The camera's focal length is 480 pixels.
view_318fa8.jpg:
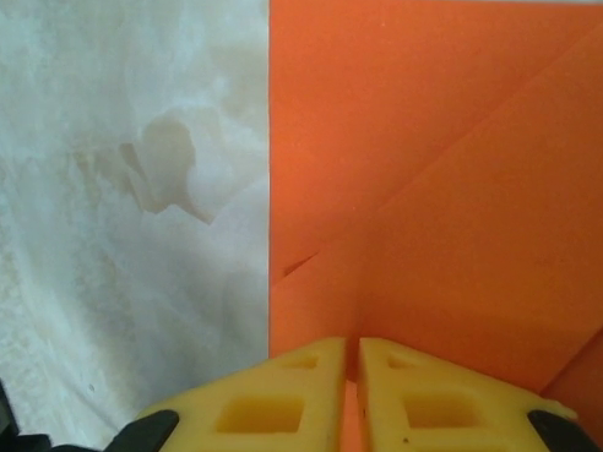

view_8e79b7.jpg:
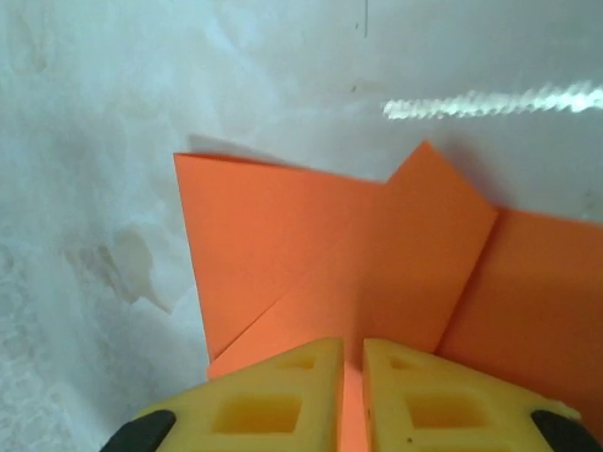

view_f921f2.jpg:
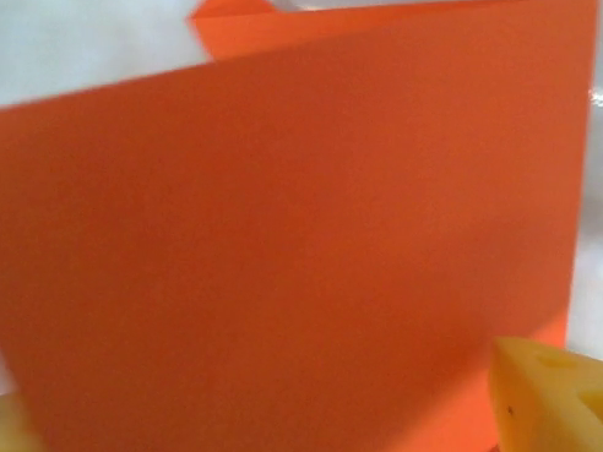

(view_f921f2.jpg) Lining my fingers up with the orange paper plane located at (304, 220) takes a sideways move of 0.007 m left.
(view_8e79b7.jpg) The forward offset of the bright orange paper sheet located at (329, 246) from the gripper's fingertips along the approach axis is 0.009 m.
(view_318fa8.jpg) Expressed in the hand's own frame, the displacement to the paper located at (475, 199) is 0.017 m right, 0.038 m up and 0.006 m back.
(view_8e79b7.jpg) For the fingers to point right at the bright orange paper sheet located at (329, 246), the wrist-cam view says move up.
